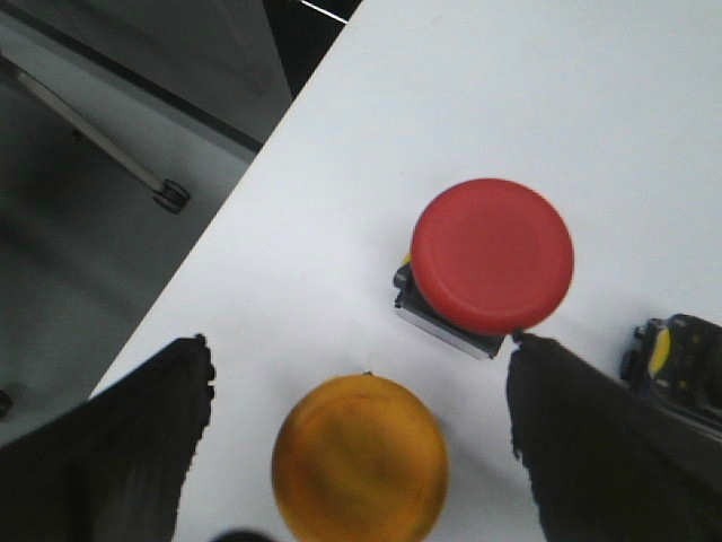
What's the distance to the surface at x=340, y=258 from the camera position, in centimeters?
About 21.0 centimeters
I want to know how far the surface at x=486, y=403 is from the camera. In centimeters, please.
About 19.4 centimeters
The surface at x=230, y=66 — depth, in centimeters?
About 70.9 centimeters
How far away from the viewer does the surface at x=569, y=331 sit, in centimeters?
About 19.9 centimeters
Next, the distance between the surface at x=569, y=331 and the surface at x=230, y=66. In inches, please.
About 24.5 inches
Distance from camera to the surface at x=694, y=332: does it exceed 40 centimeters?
No
